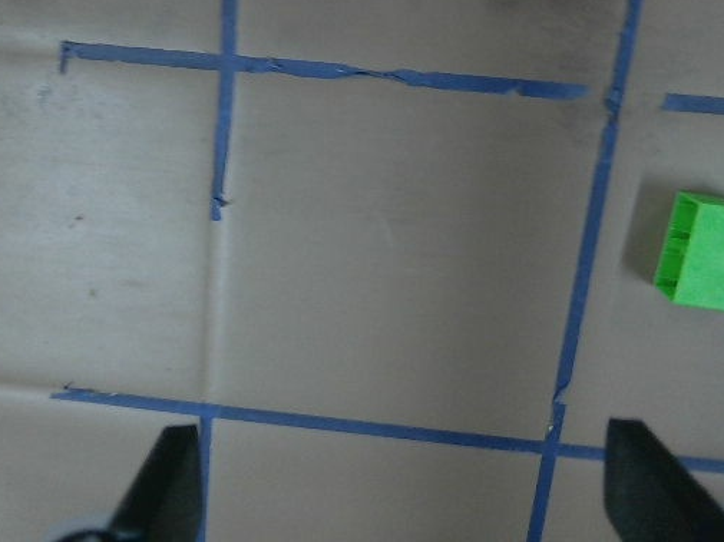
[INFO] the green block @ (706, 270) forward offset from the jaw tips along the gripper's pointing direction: 0.231 m
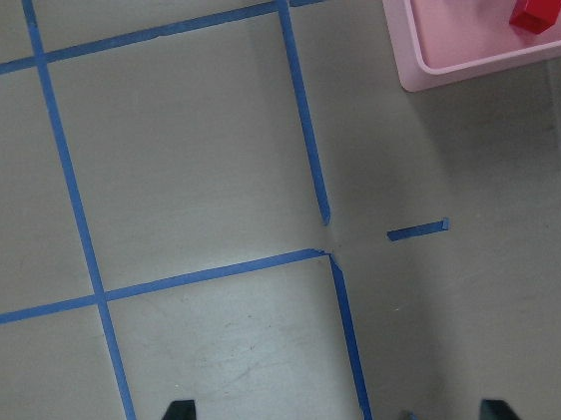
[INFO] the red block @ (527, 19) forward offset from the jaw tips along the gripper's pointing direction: 0.292 m
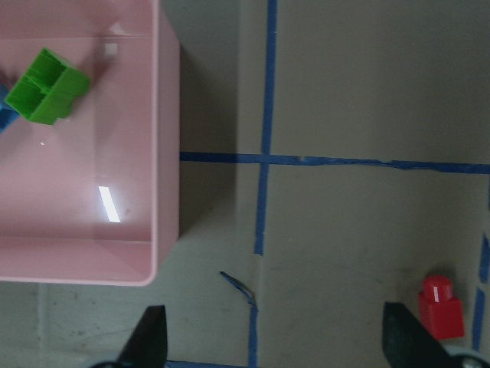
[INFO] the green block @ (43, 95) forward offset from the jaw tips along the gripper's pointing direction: 0.208 m
